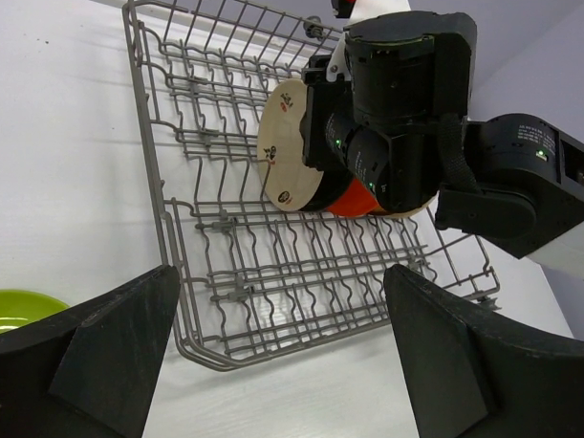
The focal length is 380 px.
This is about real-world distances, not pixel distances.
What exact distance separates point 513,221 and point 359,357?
29.0cm

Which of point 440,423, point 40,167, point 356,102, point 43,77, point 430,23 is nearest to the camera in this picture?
point 440,423

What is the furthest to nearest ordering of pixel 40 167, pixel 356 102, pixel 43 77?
pixel 43 77
pixel 40 167
pixel 356 102

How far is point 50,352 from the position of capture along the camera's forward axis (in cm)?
7.3

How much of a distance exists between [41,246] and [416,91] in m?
0.337

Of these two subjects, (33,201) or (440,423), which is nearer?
(440,423)

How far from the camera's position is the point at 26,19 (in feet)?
1.416

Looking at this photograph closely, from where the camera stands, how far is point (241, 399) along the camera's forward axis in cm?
36.2

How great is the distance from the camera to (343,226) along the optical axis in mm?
522

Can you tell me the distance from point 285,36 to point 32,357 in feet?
1.894

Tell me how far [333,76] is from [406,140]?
0.341 ft

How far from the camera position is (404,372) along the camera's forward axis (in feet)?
0.407

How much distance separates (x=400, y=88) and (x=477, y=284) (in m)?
0.509

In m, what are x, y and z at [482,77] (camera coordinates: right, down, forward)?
(0.455, -0.337, 0.888)

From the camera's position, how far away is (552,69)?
2.560 feet

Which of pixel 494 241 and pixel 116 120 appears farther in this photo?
pixel 116 120

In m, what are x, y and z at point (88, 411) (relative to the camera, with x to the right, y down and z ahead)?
(-0.047, 0.044, 0.085)

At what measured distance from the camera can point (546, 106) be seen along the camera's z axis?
79.0cm

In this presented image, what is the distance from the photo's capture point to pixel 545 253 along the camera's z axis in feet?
0.784

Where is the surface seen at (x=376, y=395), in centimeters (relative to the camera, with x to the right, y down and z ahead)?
(10.0, 21.0, 43.6)

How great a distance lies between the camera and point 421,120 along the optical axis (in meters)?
0.223

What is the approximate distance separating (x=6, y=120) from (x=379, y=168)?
1.211 ft

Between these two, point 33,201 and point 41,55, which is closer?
point 33,201
